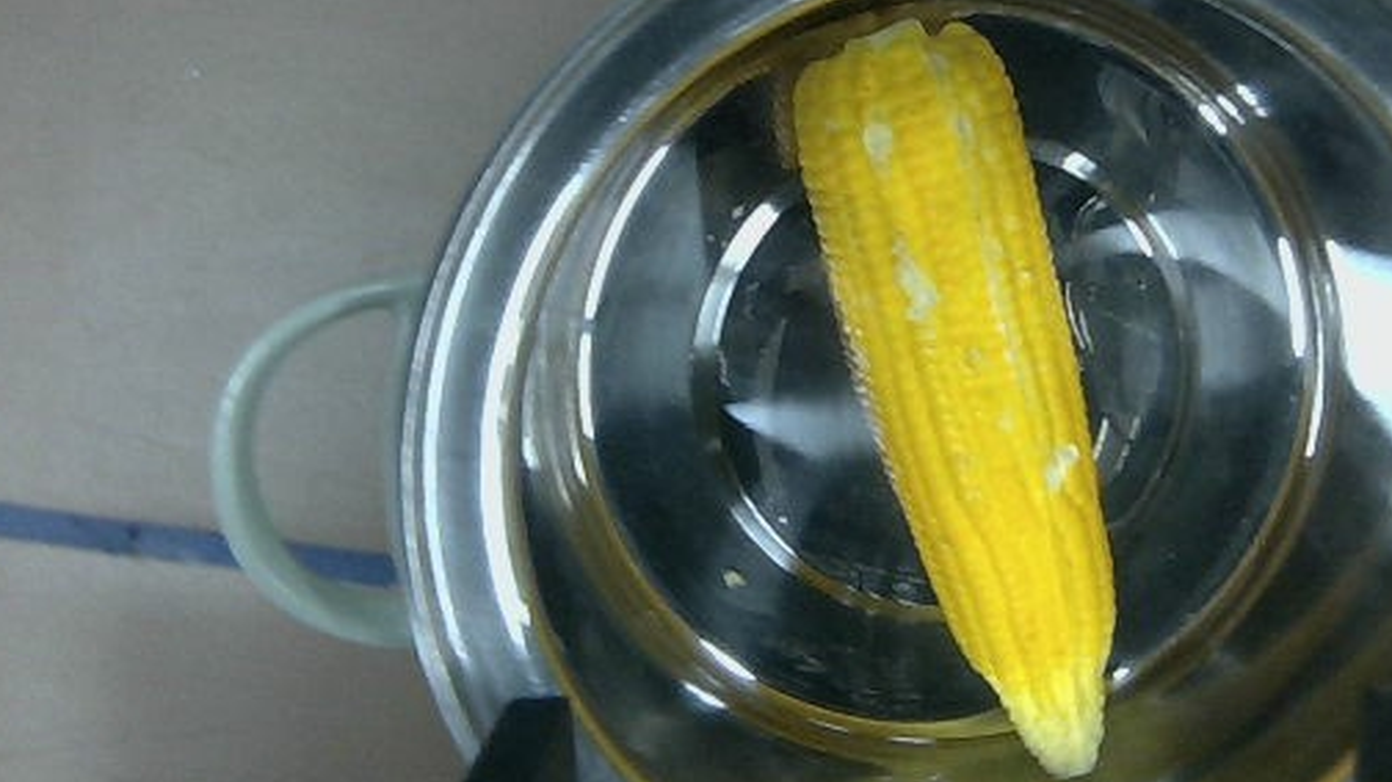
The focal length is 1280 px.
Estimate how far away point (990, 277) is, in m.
0.28
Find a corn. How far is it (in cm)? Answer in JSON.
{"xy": [907, 120], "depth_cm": 27.5}
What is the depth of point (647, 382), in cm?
32.5
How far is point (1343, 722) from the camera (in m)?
0.29
